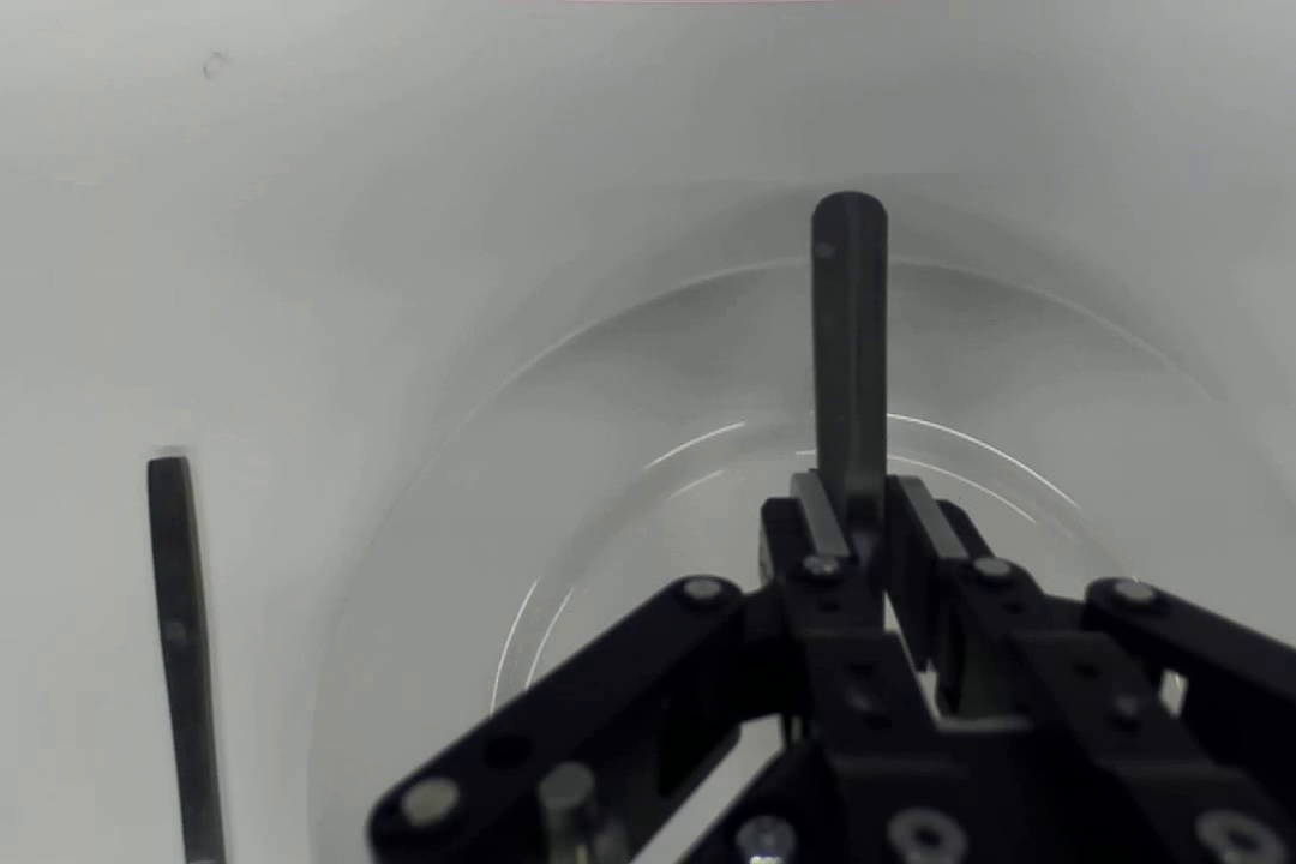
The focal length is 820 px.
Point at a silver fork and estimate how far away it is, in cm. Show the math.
Pixel: (851, 347)
Opposite edges: (849, 192), (849, 515)
Span in pixels = 515 - 192 = 323 px
Real span ≈ 6.5 cm
Distance = focal length · real span / span in pixels = 820 · 6.5 / 323 = 16.5 cm
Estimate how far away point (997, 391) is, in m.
0.207
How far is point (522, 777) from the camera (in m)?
0.084
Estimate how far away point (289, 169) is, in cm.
23.3
